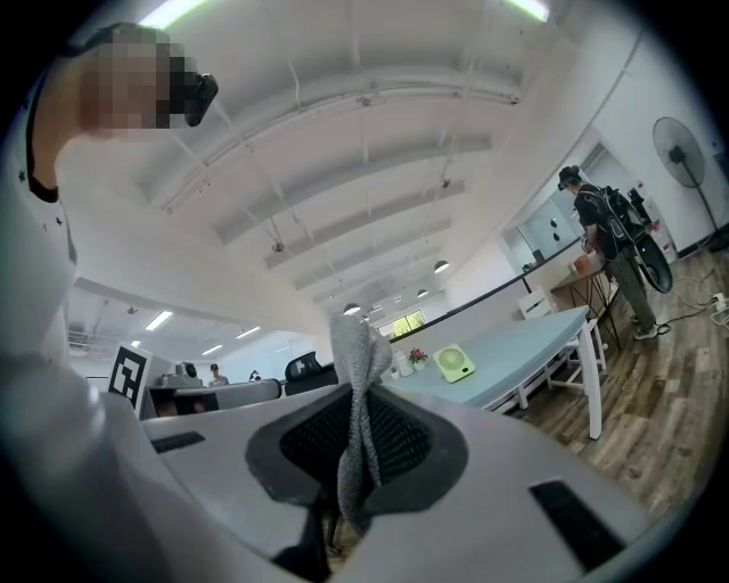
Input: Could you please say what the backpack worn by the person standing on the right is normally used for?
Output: It is normally used for carrying things on a person's back.
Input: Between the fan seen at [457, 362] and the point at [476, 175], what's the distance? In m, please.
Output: 5.01 m
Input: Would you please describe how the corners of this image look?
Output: The corners are black, with the scene showing inside a rounded, fisheye-style view.
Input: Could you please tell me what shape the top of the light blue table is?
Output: The top of the light blue table is rectangular.
